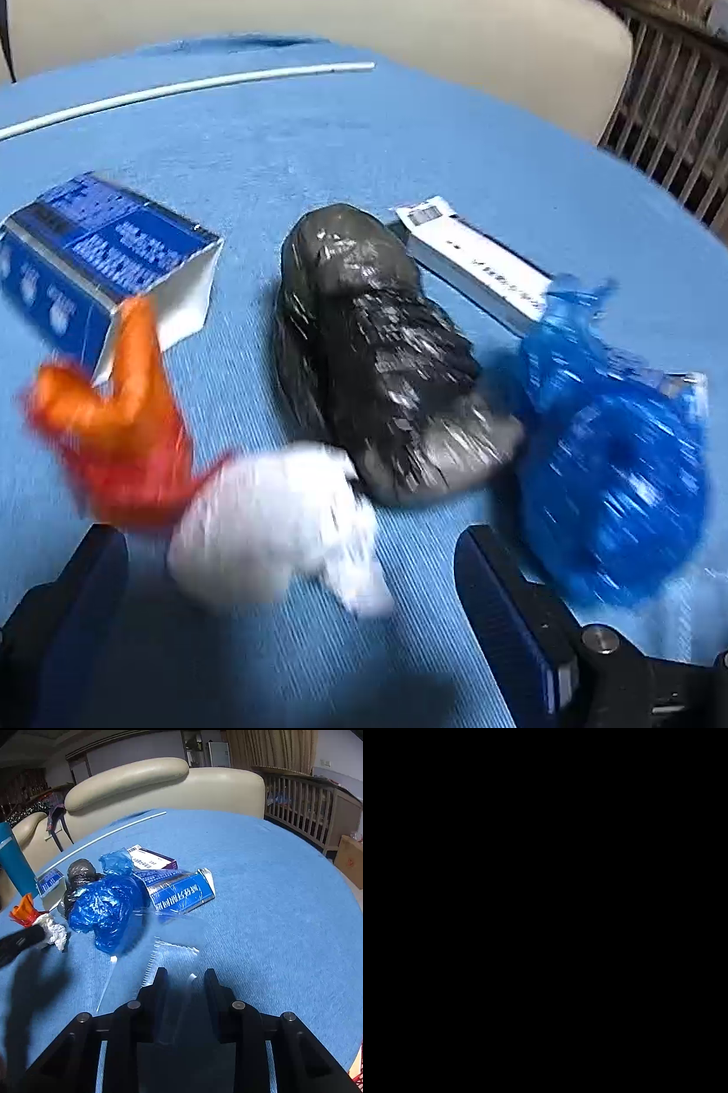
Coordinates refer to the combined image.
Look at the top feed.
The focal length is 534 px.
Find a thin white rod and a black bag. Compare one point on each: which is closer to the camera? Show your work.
Thin white rod: at (153, 94), depth ≈ 40.5 cm
Black bag: at (374, 353), depth ≈ 17.3 cm
Compare the depths: 17.3 < 40.5
Answer: black bag
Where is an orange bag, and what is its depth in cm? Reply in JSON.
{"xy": [113, 423], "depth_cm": 11.6}
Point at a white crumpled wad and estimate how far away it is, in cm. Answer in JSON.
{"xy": [272, 536], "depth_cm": 12.8}
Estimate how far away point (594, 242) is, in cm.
32.7
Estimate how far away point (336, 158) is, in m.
0.35
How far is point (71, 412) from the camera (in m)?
0.11
